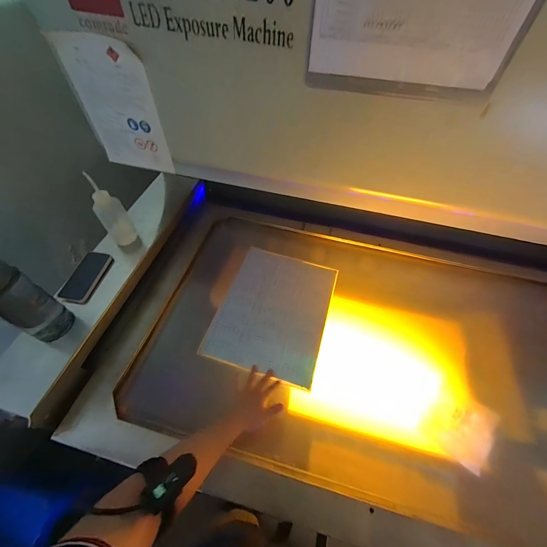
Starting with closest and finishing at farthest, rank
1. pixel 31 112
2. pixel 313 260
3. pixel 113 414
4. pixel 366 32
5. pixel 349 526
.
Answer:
pixel 366 32 → pixel 349 526 → pixel 113 414 → pixel 31 112 → pixel 313 260

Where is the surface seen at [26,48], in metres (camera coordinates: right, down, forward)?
(-0.611, -0.557, 0.657)

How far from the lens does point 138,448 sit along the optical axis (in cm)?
57.0

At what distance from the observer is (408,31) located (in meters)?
0.417

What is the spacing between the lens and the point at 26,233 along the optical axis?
0.892 meters

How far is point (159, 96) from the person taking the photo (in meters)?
0.593

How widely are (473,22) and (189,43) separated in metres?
0.465

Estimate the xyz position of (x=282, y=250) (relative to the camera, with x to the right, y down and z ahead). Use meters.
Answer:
(0.037, -0.095, 1.086)

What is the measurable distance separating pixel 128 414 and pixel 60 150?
2.814ft

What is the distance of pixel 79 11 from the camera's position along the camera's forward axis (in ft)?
1.592

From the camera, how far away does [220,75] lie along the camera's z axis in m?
0.521

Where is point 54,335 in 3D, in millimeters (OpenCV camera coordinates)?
(-511, 144, 618)

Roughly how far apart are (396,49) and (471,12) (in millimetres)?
99

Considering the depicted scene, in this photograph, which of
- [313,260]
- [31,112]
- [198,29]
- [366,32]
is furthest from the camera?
[313,260]

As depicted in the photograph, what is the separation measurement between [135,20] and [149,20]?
27 millimetres

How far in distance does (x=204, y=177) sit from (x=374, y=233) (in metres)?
0.665

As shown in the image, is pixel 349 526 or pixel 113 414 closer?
pixel 349 526

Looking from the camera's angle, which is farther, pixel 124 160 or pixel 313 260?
pixel 313 260

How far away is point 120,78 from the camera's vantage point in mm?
574

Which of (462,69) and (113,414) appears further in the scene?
(113,414)

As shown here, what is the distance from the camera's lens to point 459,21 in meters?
0.392

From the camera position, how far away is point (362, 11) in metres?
0.405

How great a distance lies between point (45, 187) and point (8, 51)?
379 millimetres
